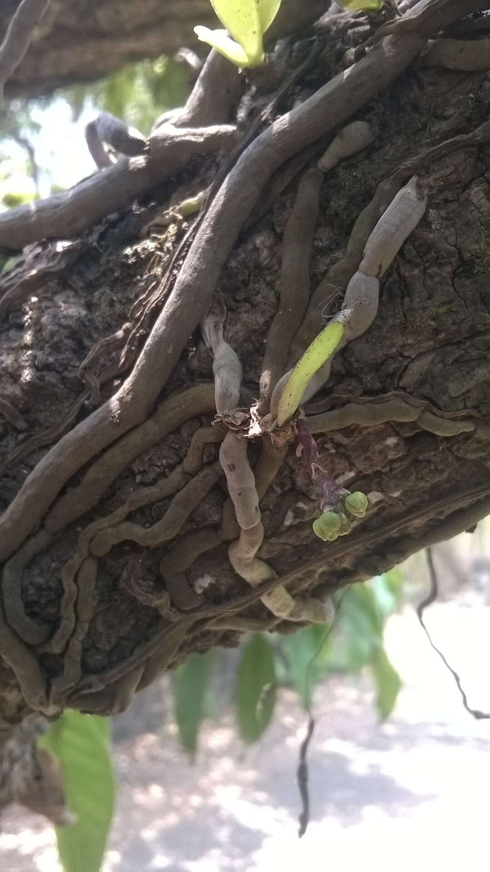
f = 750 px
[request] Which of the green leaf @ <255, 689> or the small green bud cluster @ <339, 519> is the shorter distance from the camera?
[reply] small green bud cluster
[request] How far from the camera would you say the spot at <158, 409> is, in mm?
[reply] 328
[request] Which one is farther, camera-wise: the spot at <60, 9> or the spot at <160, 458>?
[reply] spot at <60, 9>
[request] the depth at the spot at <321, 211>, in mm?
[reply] 322
